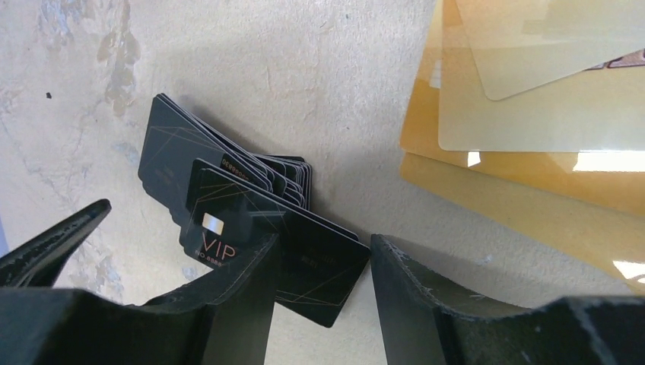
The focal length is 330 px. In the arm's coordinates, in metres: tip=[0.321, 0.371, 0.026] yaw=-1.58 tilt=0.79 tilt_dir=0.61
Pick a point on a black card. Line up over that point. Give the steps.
Black card: at (325, 258)
Where the gripper would land: (324, 245)
Error right in the picture ≈ 0.003 m
Error up in the picture ≈ -0.004 m
Picture right, in the arm's axes = (cos(yaw), sin(yaw)) = (cos(-1.58), sin(-1.58)) = (-0.009, -1.000)
Picture up, in the arm's axes = (-sin(yaw), cos(yaw)) = (1.000, -0.009)
Move = error right × picture right + error up × picture up = 0.003 × (-0.009, -1.000) + (-0.004) × (1.000, -0.009) = (-0.004, -0.003) m
New position = tip + move = (0.321, 0.371) + (-0.004, -0.003) = (0.317, 0.368) m
Distance to move = √((-0.004)² + (-0.003)²) = 0.005 m
Lined up before moving (within 0.02 m)? 0.005 < 0.02, so yes
